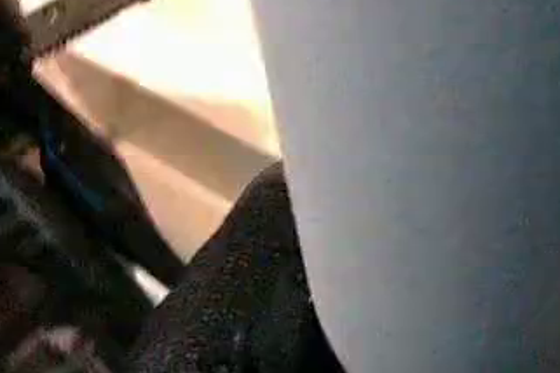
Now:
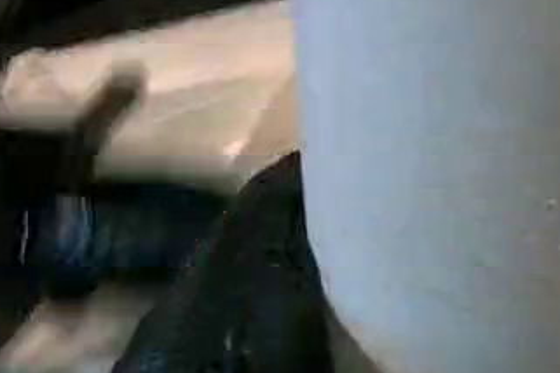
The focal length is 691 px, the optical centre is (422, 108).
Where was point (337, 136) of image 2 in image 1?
moved
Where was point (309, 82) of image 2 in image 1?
moved
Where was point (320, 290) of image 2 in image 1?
on the gripper
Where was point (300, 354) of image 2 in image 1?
on the gripper
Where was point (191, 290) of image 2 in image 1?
on the gripper
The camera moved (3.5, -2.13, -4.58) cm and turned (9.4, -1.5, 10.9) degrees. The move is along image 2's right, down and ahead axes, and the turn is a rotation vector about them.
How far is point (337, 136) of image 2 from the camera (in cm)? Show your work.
Same point in image 1: it moved, so can't triangulate
Depth by eye ≈ 6.0 cm
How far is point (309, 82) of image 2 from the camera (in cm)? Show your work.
Same point in image 1: it moved, so can't triangulate
Depth by eye ≈ 6.2 cm
